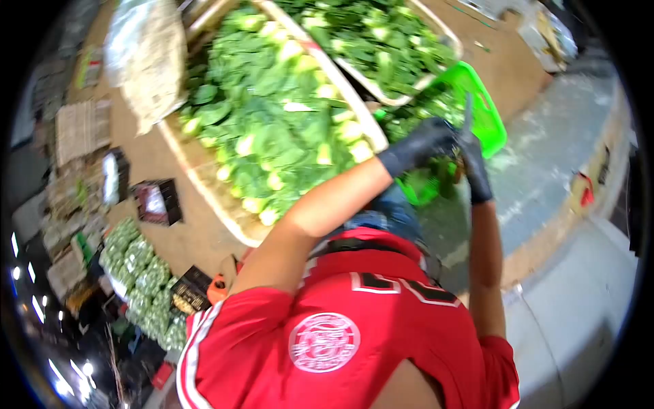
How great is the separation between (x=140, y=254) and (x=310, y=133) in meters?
2.627

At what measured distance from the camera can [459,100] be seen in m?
0.936

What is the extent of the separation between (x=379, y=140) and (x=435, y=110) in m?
0.846

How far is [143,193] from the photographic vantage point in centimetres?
147.0

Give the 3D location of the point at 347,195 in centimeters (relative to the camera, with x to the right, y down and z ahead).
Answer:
(3.2, -1.2, 29.6)

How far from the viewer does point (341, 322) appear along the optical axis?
162 millimetres

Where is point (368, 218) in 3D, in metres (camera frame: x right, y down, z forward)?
(0.091, 0.030, 0.430)

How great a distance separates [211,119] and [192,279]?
1.903 m

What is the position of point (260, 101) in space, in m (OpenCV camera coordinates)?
(-0.174, -0.278, 0.498)

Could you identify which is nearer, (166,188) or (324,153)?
(324,153)

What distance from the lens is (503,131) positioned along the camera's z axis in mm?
735

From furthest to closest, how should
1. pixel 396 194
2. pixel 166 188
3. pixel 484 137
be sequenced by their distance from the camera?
pixel 166 188, pixel 484 137, pixel 396 194

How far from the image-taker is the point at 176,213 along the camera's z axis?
156.9 cm

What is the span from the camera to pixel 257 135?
521 mm

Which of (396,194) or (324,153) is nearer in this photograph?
(324,153)

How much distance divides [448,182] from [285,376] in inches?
16.12

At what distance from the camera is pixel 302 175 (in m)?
0.554

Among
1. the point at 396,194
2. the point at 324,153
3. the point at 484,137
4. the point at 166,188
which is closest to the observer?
the point at 324,153

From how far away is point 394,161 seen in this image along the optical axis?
30.5cm

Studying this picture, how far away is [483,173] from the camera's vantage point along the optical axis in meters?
0.321

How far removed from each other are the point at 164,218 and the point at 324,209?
1.910 metres

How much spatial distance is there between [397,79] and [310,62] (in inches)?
14.30
